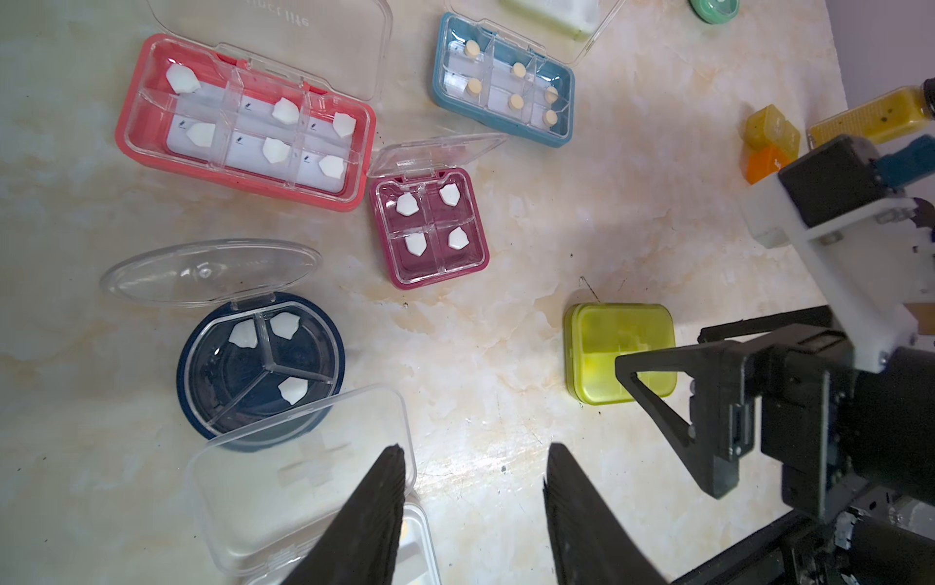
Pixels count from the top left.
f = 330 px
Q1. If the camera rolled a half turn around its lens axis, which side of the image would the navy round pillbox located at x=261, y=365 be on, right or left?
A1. Right.

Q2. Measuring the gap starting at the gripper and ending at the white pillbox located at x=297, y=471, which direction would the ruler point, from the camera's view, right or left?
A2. Left.

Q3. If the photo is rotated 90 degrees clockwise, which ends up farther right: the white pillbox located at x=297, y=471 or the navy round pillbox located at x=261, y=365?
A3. The navy round pillbox.

